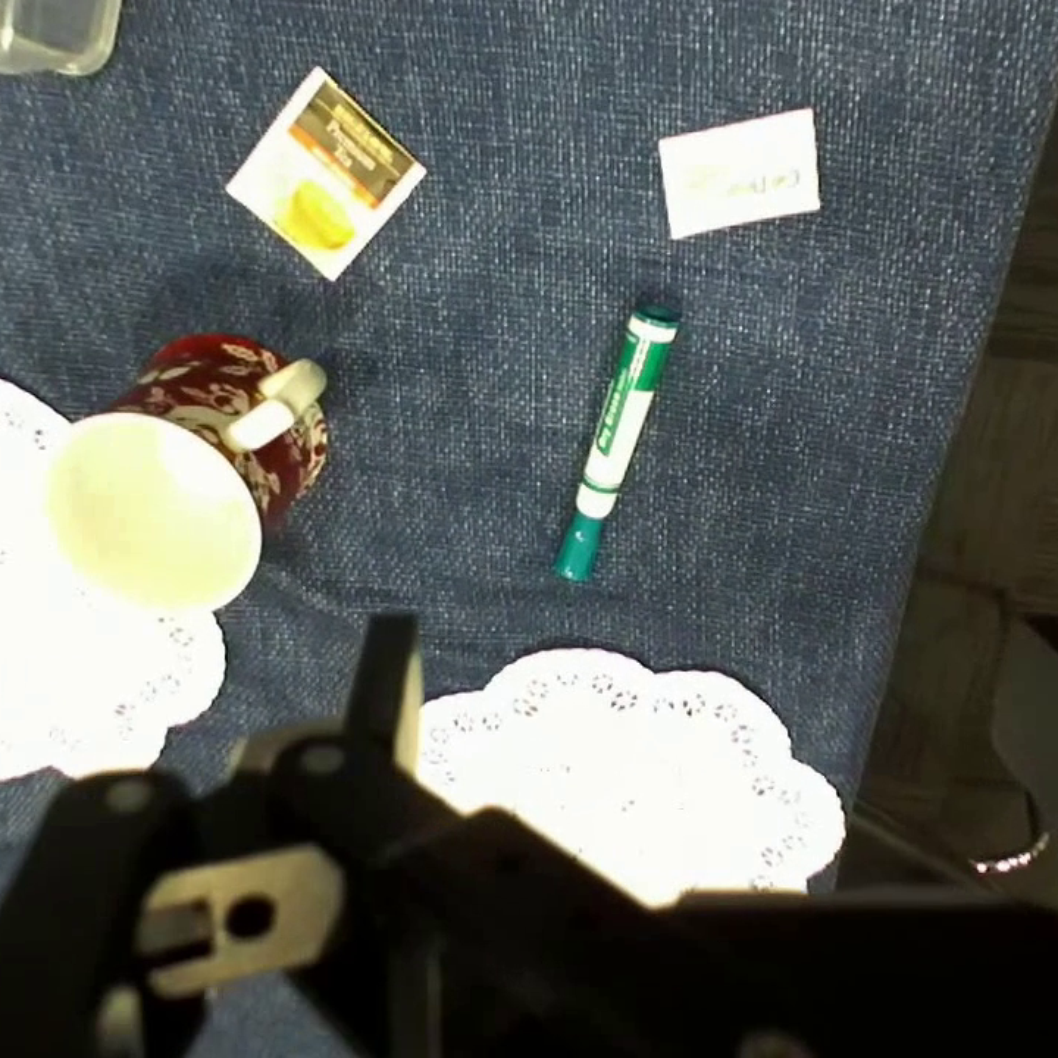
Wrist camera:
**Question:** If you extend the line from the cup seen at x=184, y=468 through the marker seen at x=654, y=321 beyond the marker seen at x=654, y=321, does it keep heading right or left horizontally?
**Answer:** right

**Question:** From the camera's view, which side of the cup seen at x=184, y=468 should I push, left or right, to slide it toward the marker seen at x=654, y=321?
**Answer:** left

